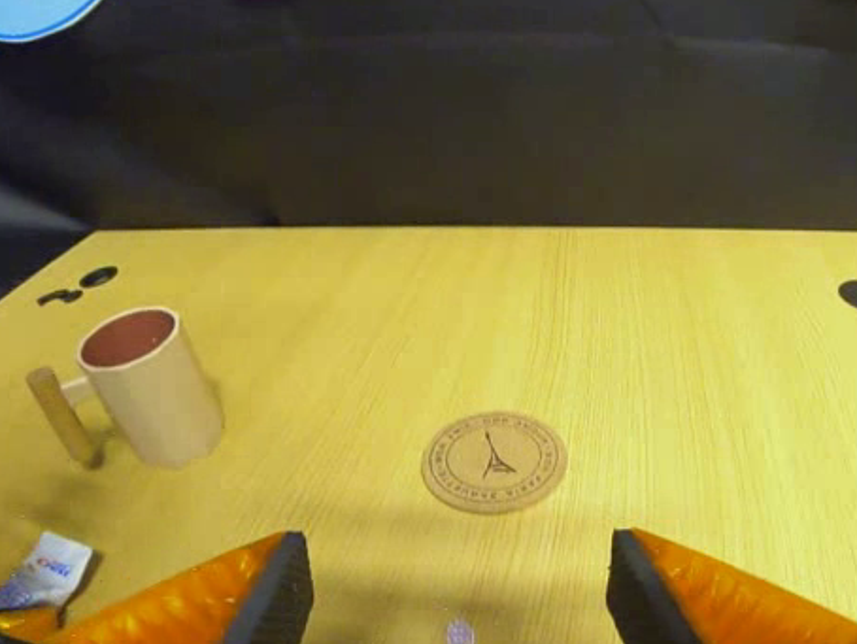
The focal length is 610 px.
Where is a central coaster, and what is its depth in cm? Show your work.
Pixel: (493, 463)
Edges: (423, 463), (565, 463)
Apparent size = 565 - 423 = 142 px
Physical size ≈ 8.4 cm
Depth = focal length · physical size / apparent size = 610 · 8.4 / 142 = 36.1 cm
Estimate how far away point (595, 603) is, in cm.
24.7
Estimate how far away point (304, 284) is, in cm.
56.6
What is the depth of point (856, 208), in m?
0.528
